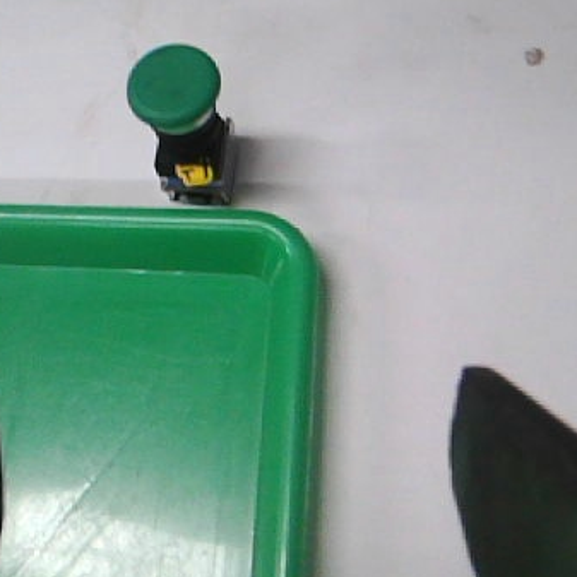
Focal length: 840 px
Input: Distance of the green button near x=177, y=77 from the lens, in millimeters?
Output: Around 335 millimeters.
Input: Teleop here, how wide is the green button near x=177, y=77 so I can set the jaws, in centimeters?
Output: I'd put it at 3.6 centimeters.
